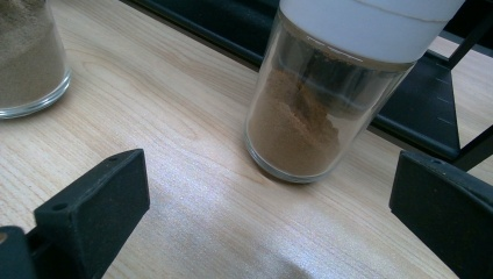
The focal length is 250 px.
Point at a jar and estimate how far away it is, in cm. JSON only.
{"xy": [347, 47], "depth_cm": 8.2}
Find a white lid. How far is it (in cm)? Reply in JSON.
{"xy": [385, 30], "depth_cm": 7.6}
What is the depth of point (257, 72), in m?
0.222
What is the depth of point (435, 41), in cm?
40.3
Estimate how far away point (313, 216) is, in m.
0.134
